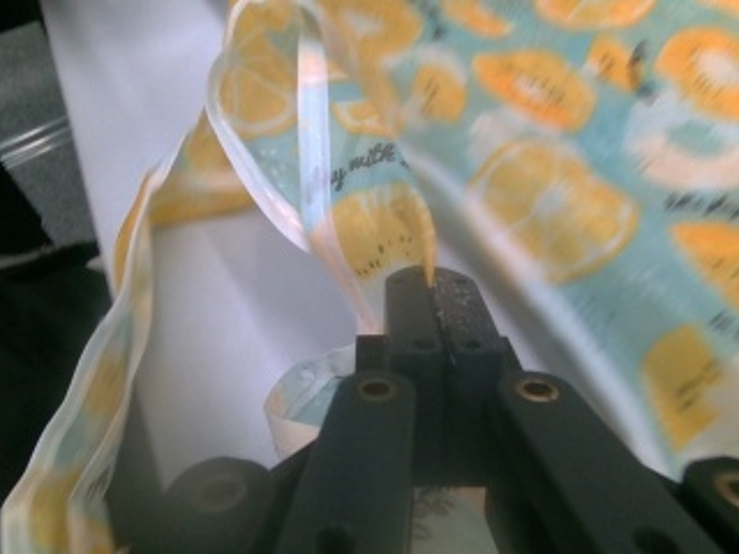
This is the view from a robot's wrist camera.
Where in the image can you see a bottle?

No bottle in view.

